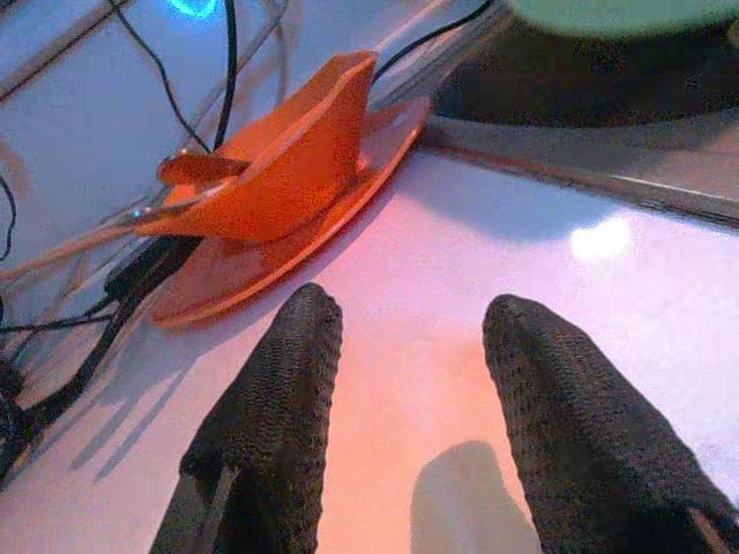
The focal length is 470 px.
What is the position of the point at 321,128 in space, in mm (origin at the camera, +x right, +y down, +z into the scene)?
(-29, -80, 253)

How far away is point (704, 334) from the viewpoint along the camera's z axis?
4.09 inches

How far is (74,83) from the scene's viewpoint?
41.5 cm

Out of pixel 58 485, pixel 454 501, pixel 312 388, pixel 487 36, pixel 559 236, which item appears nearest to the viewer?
pixel 312 388

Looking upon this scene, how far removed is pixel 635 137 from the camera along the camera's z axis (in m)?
0.166

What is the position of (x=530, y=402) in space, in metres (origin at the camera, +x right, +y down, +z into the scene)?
(0.025, 0.020, 0.075)

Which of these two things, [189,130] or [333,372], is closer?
[333,372]

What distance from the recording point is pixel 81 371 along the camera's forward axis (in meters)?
0.347

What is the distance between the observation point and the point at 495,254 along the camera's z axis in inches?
6.50

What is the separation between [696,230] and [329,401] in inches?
4.17

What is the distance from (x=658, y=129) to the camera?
0.534ft

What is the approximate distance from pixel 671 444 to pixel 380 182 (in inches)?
8.81

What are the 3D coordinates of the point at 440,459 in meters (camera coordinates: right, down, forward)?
(0.016, 0.046, 0.117)

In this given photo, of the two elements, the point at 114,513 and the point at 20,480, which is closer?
the point at 114,513

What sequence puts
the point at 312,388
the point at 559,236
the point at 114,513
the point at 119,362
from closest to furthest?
the point at 312,388, the point at 559,236, the point at 114,513, the point at 119,362

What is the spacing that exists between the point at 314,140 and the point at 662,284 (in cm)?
18.8

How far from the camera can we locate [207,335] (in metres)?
0.265

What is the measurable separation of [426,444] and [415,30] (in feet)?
1.501

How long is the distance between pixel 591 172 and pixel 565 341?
11.4cm

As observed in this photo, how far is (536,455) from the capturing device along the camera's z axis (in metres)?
0.074

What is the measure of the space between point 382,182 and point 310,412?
0.690 feet

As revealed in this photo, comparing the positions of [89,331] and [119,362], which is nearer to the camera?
[119,362]

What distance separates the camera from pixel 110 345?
1.175ft
